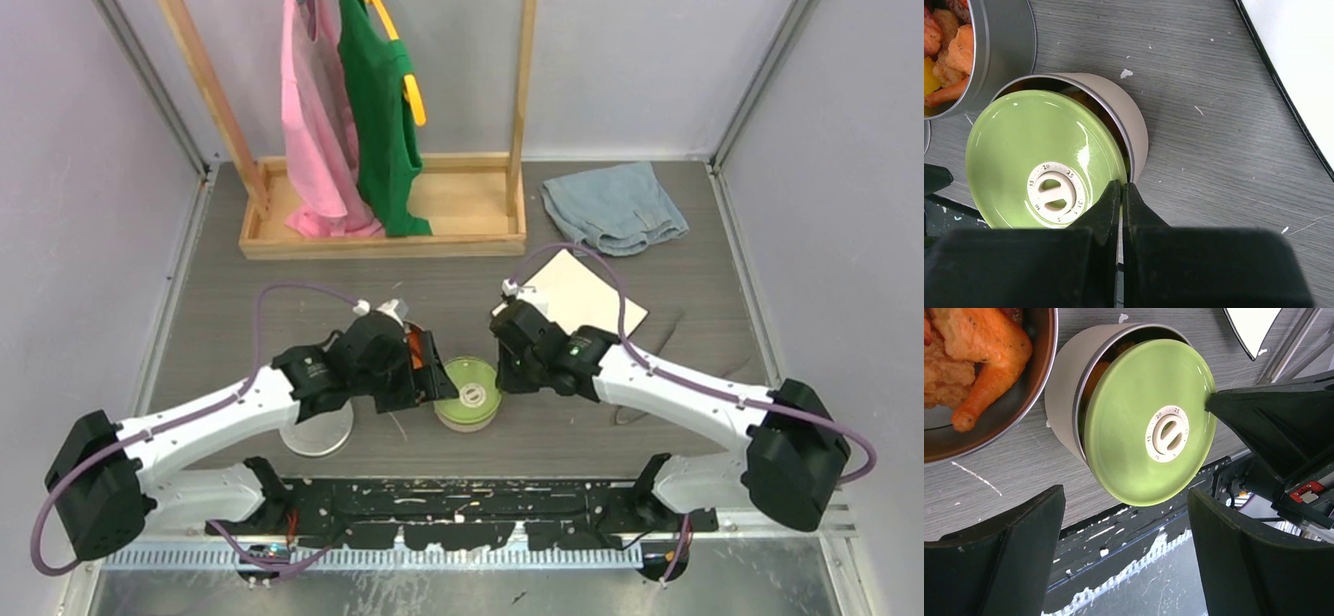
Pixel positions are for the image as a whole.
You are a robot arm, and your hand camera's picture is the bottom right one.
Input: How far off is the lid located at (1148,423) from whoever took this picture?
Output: Close to 17.1 cm.
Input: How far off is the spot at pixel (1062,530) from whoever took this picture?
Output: Close to 26.5 cm.
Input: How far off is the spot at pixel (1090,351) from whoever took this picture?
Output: Close to 14.9 cm.
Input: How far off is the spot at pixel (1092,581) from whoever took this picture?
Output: Close to 31.9 cm.
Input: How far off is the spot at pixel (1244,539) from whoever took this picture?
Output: Close to 7.9 cm.
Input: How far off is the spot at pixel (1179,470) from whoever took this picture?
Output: Close to 20.1 cm.
